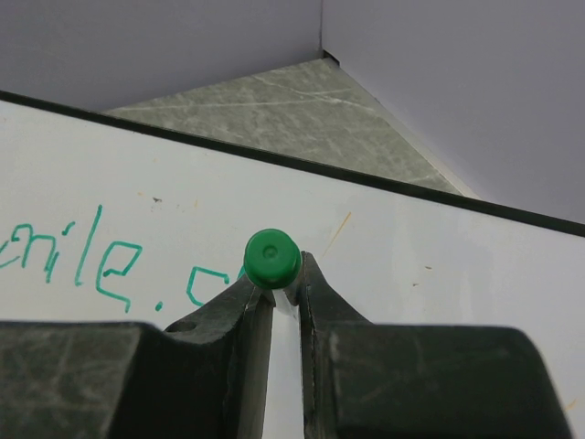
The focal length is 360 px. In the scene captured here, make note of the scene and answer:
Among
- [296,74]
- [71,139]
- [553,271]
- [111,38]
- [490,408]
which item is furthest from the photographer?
[296,74]

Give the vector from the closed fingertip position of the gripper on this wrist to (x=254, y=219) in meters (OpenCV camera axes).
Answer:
(-0.018, -0.017, 0.036)

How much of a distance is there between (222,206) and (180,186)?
0.025m

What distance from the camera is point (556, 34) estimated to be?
0.321 m

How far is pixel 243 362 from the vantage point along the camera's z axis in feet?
0.240

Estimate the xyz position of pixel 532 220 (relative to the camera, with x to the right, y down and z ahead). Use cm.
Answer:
(10.7, 0.2, 16.3)

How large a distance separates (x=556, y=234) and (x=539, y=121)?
0.260 metres

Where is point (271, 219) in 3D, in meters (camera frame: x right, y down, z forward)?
(-0.014, 0.001, 0.183)

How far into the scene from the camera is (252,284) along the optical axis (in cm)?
10.7

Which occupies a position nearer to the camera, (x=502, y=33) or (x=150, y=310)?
(x=150, y=310)

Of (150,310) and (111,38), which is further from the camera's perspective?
(111,38)

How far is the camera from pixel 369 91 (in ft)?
1.993

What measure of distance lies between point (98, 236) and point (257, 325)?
6.04 inches

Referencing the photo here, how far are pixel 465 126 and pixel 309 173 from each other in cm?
35.1

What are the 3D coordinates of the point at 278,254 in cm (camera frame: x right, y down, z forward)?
(-0.6, 1.0, 9.5)

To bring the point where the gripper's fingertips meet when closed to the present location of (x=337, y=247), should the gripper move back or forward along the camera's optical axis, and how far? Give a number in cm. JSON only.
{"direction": "forward", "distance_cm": 2.8}

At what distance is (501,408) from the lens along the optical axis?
0.030m

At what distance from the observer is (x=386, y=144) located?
0.512 meters

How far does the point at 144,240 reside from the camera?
7.93 inches

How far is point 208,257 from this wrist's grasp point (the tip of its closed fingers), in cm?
6.2

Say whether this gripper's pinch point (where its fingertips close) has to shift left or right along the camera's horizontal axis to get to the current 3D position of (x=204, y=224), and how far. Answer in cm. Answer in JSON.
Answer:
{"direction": "left", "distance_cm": 4.5}

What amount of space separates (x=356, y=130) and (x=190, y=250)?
395 mm

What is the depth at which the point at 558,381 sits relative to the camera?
0.506ft

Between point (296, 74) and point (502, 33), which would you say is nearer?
point (502, 33)

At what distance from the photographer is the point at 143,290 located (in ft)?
0.668

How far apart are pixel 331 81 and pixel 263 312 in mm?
581

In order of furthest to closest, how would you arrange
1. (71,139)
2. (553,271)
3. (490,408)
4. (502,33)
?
(502,33) > (71,139) > (553,271) > (490,408)
